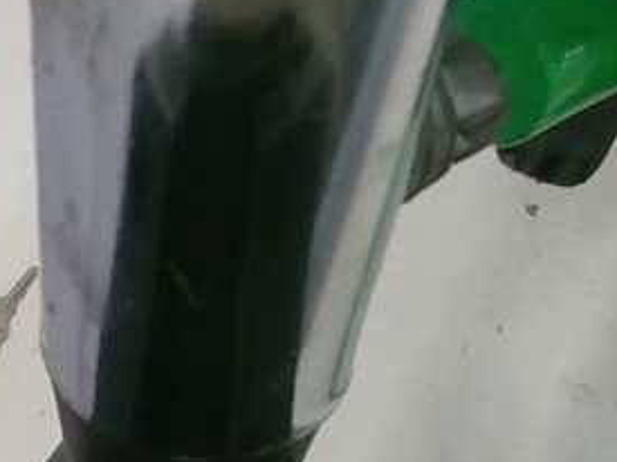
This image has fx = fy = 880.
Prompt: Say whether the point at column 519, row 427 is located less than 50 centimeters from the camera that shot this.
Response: Yes

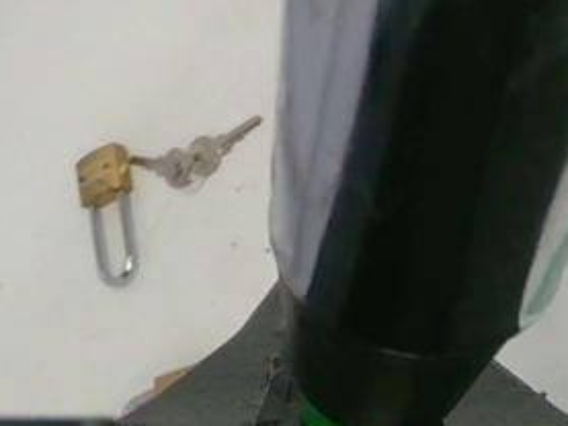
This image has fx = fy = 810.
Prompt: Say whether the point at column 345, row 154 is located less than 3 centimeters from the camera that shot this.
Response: No

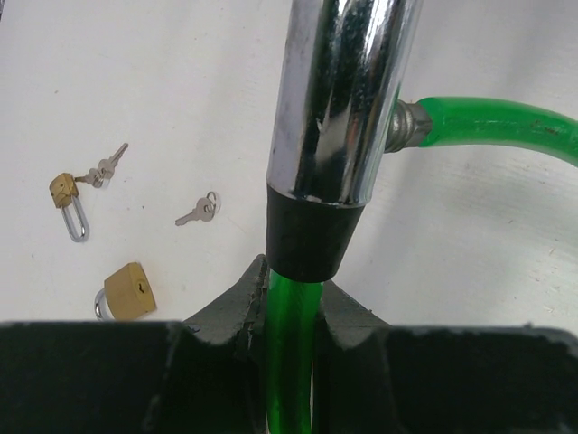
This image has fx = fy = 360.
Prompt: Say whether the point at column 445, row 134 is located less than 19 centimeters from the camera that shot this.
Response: Yes

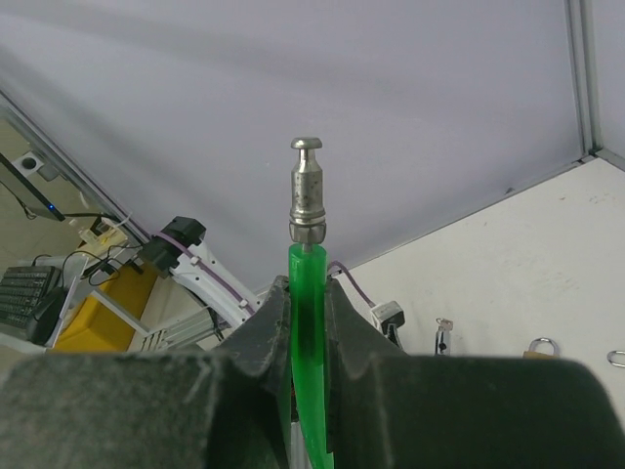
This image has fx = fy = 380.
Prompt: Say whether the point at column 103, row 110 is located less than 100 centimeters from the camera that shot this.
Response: Yes

